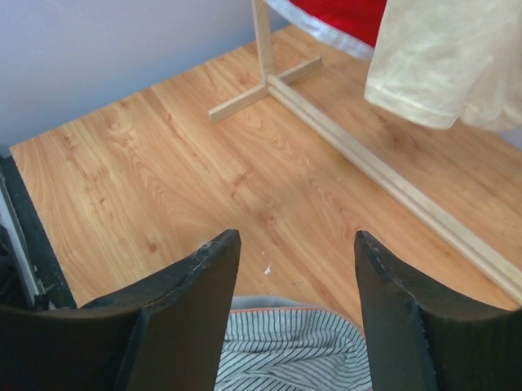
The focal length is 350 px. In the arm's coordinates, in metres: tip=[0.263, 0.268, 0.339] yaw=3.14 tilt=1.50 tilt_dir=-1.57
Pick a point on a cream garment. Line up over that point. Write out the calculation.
Cream garment: pixel (502, 64)
Going straight down, the gripper lands at: (303, 366)
Gap right in the picture ≈ 0.159 m
Gap up in the picture ≈ 0.174 m
Picture right, in the arm's axes = (cos(yaw), sin(yaw)) = (cos(3.14), sin(3.14)) = (-1.000, 0.002)
Picture up, in the arm's axes = (-sin(yaw), cos(yaw)) = (-0.002, -1.000)
Move = gap right * picture right + gap up * picture up = 0.159 * (-1.000, 0.002) + 0.174 * (-0.002, -1.000) = (-0.159, -0.174) m
Target = tip + move = (0.263, 0.268) + (-0.159, -0.174) = (0.104, 0.094) m
Length of the move = sqrt((-0.159)^2 + (-0.174)^2) = 0.236 m
Lined up already (within 0.02 m)? 0.236 >= 0.02, so no
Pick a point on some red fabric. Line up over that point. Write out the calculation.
Red fabric: pixel (351, 15)
Going straight down, the gripper lands at: (303, 366)
Gap right in the picture ≈ 0.049 m
Gap up in the picture ≈ 0.295 m
Picture right, in the arm's axes = (cos(yaw), sin(yaw)) = (cos(3.14), sin(3.14)) = (-1.000, 0.002)
Picture up, in the arm's axes = (-sin(yaw), cos(yaw)) = (-0.002, -1.000)
Move = gap right * picture right + gap up * picture up = 0.049 * (-1.000, 0.002) + 0.295 * (-0.002, -1.000) = (-0.050, -0.295) m
Target = tip + move = (0.263, 0.268) + (-0.050, -0.295) = (0.213, -0.027) m
Length of the move = sqrt((-0.050)^2 + (-0.295)^2) = 0.299 m
Lined up already (within 0.02 m)? 0.299 >= 0.02, so no
